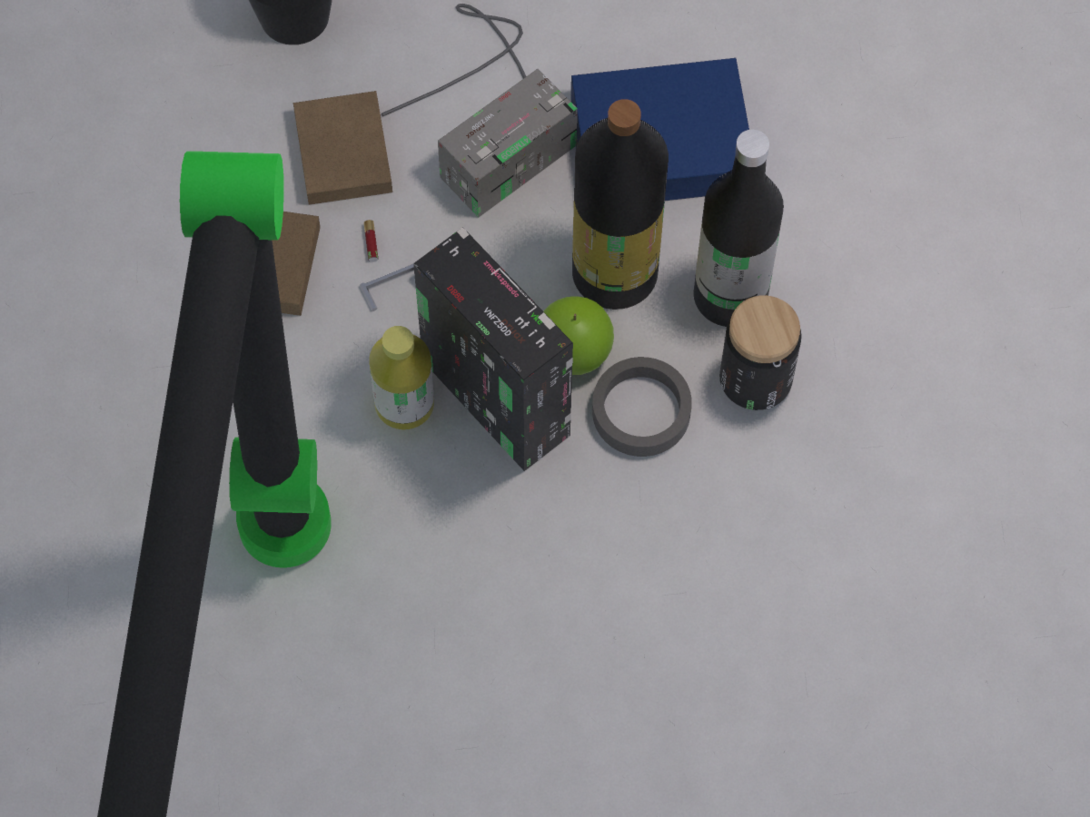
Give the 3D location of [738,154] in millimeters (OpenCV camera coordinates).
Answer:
(177, -232, 2425)

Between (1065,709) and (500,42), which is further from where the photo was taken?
(500,42)

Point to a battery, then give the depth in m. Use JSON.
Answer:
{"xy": [371, 241], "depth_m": 2.706}

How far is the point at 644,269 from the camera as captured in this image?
2.625 metres

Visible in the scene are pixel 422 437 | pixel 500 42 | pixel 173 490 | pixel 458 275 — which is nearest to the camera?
pixel 173 490

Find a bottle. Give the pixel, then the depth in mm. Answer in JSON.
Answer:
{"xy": [401, 378], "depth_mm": 2534}

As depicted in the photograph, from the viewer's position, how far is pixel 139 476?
2607mm

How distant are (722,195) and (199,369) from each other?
631 mm

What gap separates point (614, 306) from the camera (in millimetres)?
2680

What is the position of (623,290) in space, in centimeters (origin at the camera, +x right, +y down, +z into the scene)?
(7.9, -11.9, 264.8)

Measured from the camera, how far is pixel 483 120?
8.823ft

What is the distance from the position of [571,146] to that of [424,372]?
0.351 metres

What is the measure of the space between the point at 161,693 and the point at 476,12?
104.3cm

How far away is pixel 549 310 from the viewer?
261.7 centimetres

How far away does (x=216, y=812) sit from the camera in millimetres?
2466

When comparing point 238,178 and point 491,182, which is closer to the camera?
point 238,178

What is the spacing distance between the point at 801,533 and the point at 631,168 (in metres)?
0.405

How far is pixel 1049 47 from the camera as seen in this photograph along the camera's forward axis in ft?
9.245

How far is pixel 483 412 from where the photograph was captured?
8.516 feet
